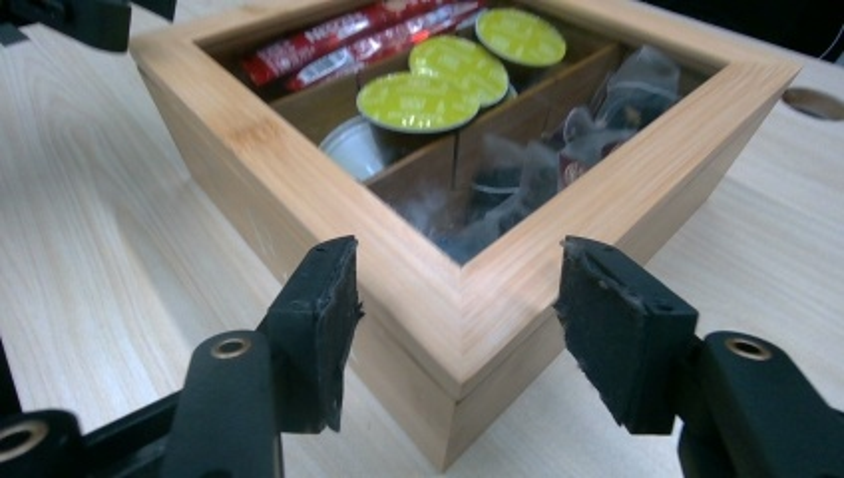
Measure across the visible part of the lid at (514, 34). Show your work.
Real span: about 5.1 cm
Endpoints: (476, 22), (563, 51)
Span in the image = sqrt((563 - 476)^2 + (51 - 22)^2) = 92 px
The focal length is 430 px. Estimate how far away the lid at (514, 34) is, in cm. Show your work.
Distance from the camera = focal length * real span / span in the image = 430 * 5.1 / 92 = 23.8 cm
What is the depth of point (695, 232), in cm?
24.8
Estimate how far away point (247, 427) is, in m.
0.050
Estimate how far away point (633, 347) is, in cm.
6.8
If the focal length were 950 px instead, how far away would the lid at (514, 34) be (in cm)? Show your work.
Distance from the camera = focal length * real span / span in the image = 950 * 5.1 / 92 = 52.7 cm
